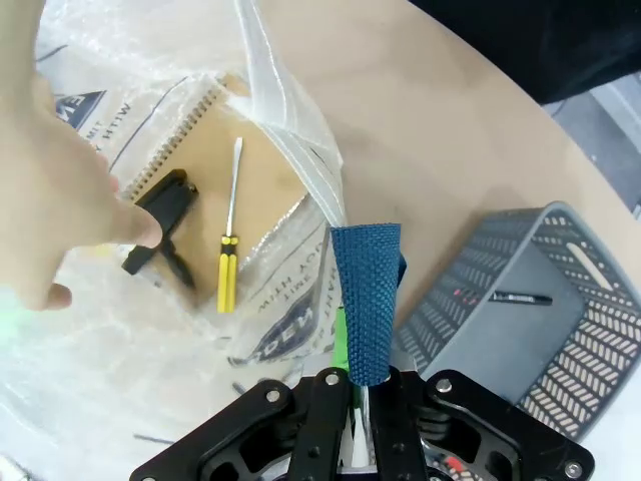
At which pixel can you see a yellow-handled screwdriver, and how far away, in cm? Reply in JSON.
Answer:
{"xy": [228, 261], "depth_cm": 34.9}

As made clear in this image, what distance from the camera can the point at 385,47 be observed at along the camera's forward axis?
1.146ft

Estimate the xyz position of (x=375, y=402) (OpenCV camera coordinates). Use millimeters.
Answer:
(15, 43, 94)

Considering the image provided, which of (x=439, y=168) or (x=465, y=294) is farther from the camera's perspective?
(x=439, y=168)

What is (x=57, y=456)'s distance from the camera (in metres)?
0.42

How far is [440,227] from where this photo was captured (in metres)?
0.38

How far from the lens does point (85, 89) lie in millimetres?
349

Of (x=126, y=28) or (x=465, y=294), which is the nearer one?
(x=465, y=294)

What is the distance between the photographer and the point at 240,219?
371 millimetres

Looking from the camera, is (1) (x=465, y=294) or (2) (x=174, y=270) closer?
(1) (x=465, y=294)

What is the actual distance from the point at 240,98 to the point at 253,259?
171 mm

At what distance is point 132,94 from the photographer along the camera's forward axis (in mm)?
352

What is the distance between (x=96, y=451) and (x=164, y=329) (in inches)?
10.71

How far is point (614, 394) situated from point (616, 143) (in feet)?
5.35

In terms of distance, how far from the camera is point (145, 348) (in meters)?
0.39

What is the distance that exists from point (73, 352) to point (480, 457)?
0.49 metres

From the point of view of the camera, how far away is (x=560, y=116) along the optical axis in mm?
1249

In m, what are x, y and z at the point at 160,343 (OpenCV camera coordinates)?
(-0.189, 0.112, 0.388)
